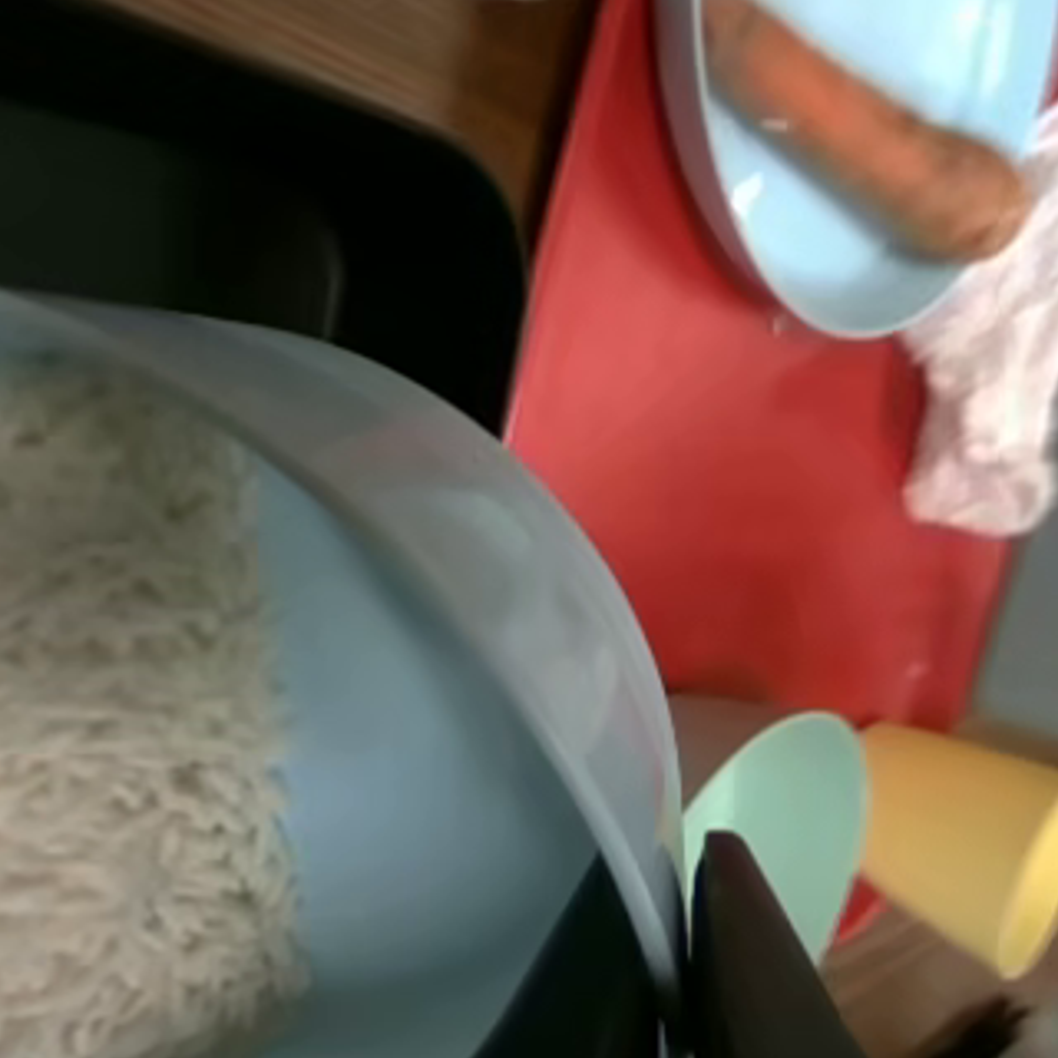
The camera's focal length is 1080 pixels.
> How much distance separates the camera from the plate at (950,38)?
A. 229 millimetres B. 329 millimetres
B
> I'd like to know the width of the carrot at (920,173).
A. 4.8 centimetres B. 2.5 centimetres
B
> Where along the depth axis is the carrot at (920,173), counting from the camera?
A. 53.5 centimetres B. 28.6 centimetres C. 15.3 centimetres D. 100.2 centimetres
B
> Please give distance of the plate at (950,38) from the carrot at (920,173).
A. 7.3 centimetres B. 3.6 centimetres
A
